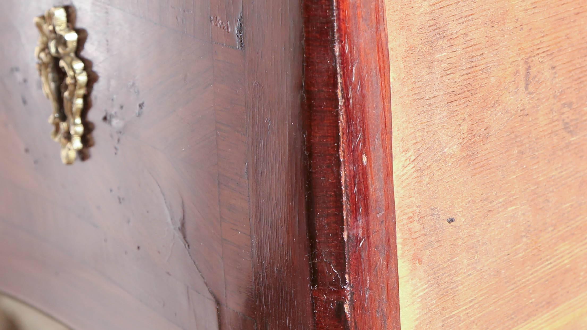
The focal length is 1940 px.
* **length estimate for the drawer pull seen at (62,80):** 7.3 centimeters
